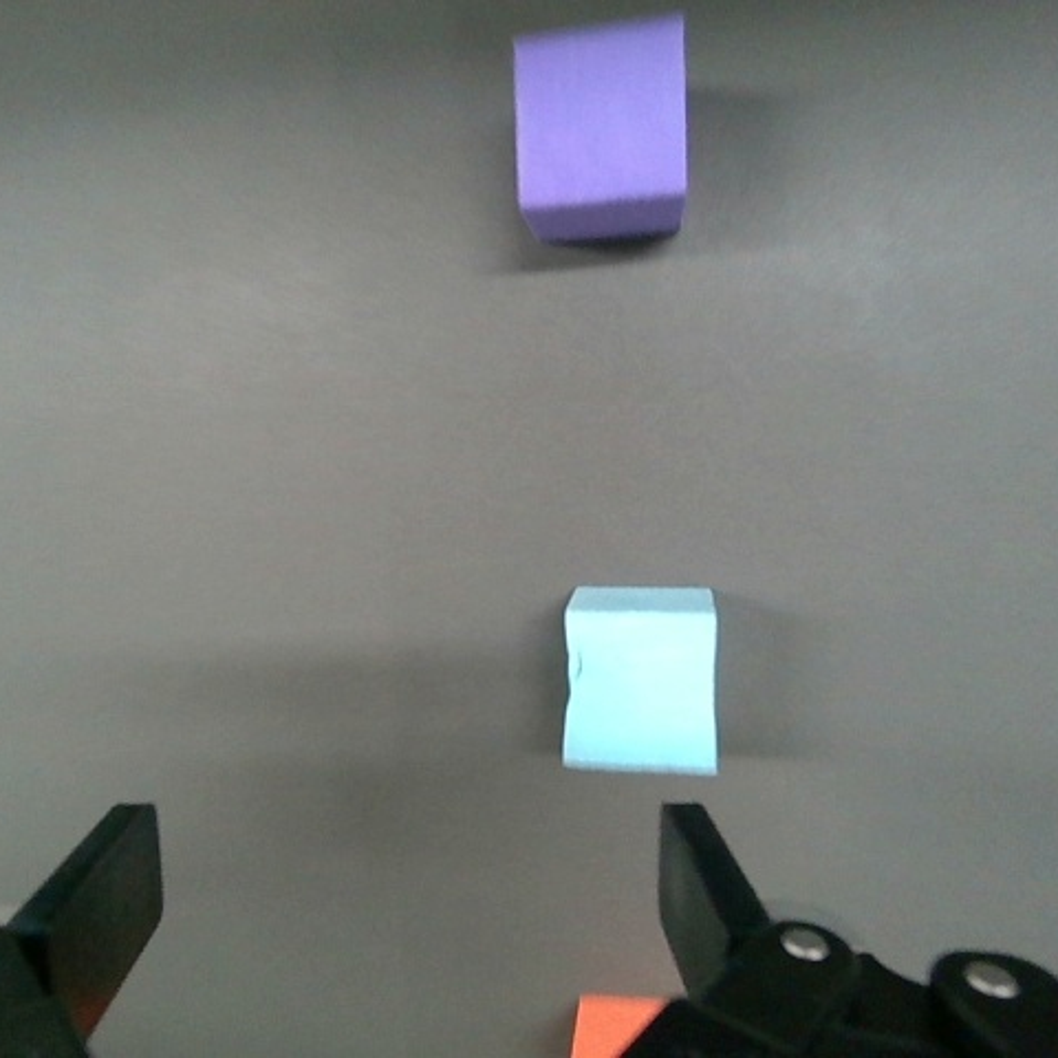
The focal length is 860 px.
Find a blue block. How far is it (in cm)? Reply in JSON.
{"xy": [640, 682], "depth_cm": 32.2}
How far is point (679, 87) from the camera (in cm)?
29.8
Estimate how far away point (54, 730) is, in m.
0.456
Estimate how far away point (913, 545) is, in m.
0.349
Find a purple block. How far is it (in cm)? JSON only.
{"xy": [598, 124], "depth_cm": 30.8}
